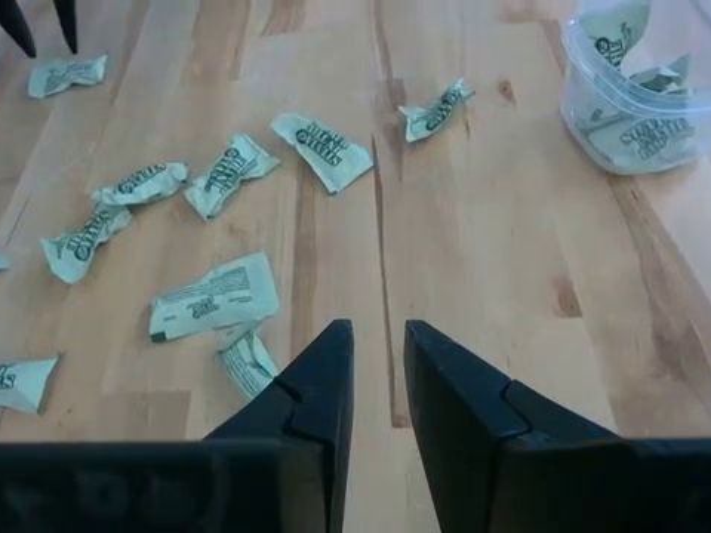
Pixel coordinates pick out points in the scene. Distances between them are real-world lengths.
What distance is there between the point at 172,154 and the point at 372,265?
0.15m

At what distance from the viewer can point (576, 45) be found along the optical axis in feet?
0.77

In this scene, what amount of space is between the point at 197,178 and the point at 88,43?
201mm

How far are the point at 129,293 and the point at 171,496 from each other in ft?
0.75

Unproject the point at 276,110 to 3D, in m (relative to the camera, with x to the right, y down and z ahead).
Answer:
(-0.051, -0.099, 0.304)

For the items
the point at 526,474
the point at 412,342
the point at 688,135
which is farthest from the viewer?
the point at 688,135

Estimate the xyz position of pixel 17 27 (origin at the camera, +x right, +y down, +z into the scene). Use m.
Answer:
(-0.229, -0.162, 0.314)

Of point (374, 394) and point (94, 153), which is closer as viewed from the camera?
point (374, 394)

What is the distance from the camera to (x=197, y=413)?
0.672ft

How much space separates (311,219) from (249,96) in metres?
0.11

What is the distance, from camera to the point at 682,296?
8.50 inches

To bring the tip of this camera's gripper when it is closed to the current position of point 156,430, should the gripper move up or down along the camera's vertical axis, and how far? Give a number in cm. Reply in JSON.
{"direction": "down", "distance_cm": 5.2}

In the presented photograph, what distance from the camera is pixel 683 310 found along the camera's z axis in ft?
0.70

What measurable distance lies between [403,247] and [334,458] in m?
0.18

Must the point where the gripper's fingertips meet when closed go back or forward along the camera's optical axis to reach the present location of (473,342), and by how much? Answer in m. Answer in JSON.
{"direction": "forward", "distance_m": 0.103}

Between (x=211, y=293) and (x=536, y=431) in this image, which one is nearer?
(x=536, y=431)

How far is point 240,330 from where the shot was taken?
8.37 inches

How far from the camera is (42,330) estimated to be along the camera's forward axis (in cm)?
23.3

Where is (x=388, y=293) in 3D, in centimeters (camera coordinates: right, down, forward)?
(1.5, 1.3, 22.8)

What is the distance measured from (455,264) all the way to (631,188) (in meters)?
0.10

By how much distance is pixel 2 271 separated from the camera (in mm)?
254

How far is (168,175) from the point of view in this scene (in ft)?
0.88

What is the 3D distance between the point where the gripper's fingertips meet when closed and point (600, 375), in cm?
13.3

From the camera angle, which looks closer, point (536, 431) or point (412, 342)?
point (536, 431)

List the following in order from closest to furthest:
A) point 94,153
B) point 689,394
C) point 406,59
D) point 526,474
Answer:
1. point 526,474
2. point 689,394
3. point 94,153
4. point 406,59

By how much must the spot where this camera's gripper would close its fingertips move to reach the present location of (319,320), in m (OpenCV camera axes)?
(-0.024, 0.007, 0.114)

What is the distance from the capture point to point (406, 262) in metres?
0.24
